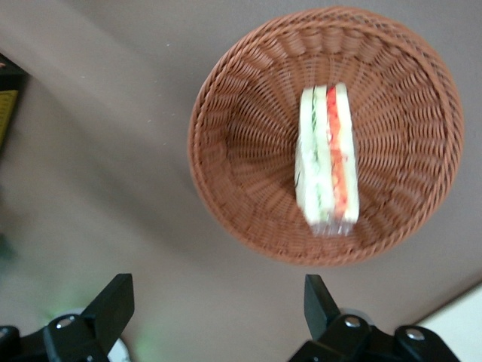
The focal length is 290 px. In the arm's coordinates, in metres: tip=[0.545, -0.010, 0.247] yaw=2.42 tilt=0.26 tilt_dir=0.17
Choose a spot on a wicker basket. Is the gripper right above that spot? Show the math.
Wicker basket: pixel (402, 92)
Spot straight below the gripper: (262, 161)
Error right in the picture ≈ 0.153 m
Error up in the picture ≈ 0.087 m
Picture right, in the arm's axes = (cos(yaw), sin(yaw)) = (cos(2.42), sin(2.42)) = (-0.751, 0.661)
Picture up, in the arm's axes = (-sin(yaw), cos(yaw)) = (-0.661, -0.751)
Move = error right × picture right + error up × picture up = 0.153 × (-0.751, 0.661) + 0.087 × (-0.661, -0.751) = (-0.172, 0.036) m
Goal = tip + move = (0.545, -0.010) + (-0.172, 0.036) = (0.373, 0.026) m
Length of the move = √((-0.172)² + 0.036²) = 0.176 m
Lined up (within 0.02 m)? 0.176 ≥ 0.02, so no
